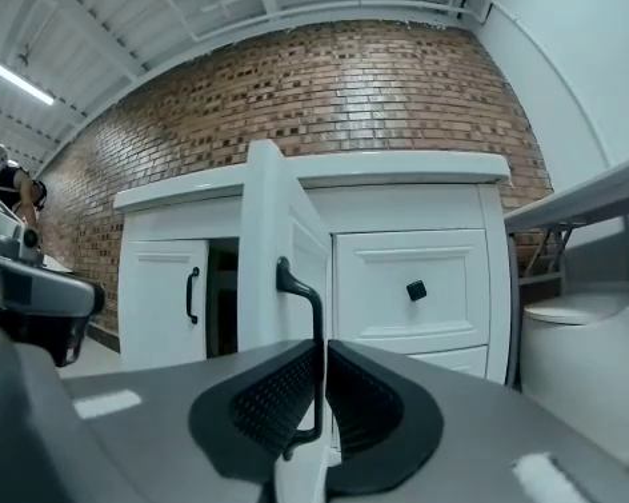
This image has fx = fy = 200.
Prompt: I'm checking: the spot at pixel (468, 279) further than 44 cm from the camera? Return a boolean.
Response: False

